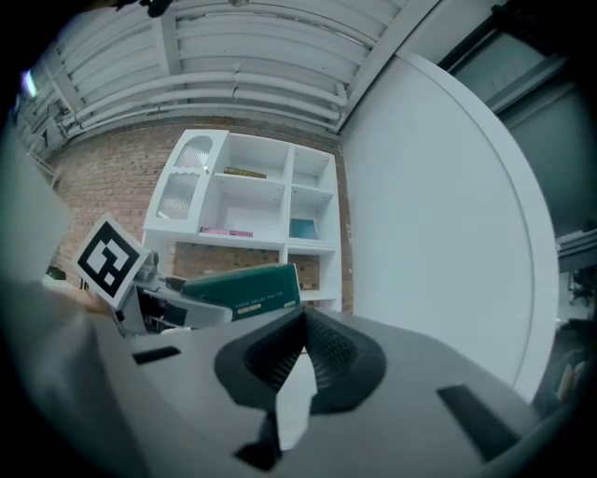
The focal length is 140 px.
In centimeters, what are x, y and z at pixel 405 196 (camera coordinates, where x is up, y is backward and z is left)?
(23.6, -68.0, -59.4)

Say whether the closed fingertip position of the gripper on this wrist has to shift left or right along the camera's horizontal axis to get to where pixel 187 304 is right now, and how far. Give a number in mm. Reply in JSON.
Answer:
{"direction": "left", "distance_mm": 109}

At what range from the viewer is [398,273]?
0.70 metres

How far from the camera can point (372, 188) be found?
3.118 ft

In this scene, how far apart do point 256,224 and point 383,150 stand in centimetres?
103.0

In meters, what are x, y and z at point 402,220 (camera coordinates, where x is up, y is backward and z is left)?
(0.098, -0.702, -0.579)

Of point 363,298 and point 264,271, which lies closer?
point 264,271

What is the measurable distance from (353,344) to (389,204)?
0.95m

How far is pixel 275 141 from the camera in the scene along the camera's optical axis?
2.559 ft

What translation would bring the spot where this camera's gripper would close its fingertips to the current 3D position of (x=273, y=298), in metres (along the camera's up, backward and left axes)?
(-0.031, -0.080, 0.031)

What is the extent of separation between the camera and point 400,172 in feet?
2.31

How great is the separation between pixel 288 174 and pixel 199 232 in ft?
1.81

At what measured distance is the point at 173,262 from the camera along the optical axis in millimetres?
731

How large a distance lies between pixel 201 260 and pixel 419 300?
1265mm

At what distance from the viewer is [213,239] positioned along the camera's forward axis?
2.016 feet

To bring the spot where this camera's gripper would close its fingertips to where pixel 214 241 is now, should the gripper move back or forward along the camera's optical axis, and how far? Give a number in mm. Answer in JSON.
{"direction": "forward", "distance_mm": 558}

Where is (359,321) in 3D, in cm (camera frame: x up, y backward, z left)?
(-5.2, -7.7, -3.7)

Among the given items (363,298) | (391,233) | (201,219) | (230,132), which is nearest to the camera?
(201,219)

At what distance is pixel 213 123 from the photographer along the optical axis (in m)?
1.01

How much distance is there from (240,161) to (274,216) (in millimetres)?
503

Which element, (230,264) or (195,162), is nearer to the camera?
(195,162)

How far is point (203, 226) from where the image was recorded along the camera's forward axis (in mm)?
611

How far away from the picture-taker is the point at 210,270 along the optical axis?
798 mm

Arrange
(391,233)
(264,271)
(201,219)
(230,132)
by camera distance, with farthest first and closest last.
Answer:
(230,132), (391,233), (201,219), (264,271)

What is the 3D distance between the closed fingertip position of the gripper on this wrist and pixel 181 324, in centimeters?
12.7

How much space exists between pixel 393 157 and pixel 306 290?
41.24 inches
